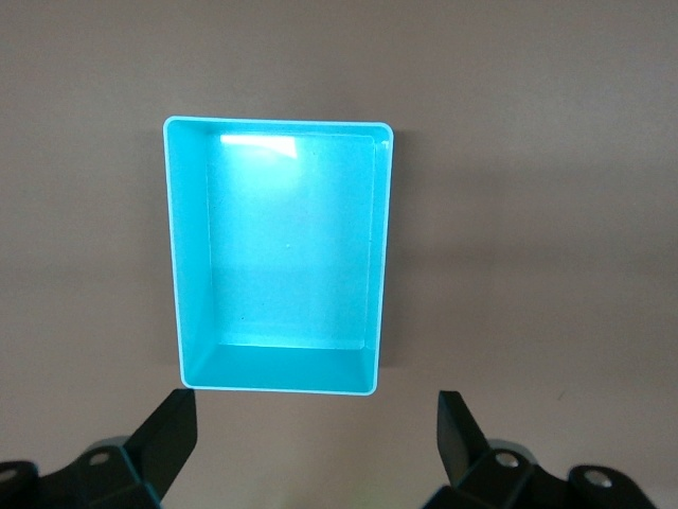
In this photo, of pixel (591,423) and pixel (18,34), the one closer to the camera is pixel (18,34).
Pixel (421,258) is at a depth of 568 mm.
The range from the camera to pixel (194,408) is 156 mm.
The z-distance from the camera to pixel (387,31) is 495 mm.
